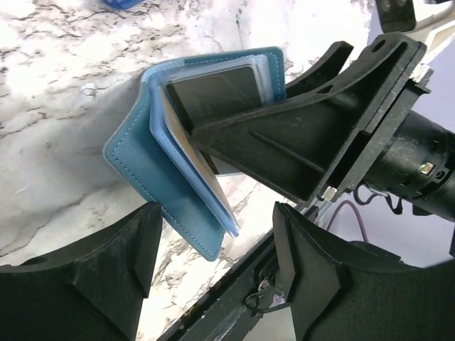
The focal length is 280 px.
Operator: Right or left: which way to slide the gripper toward the card holder at (133, 152)? Answer in a sentence.
Robot: I'm going with left.
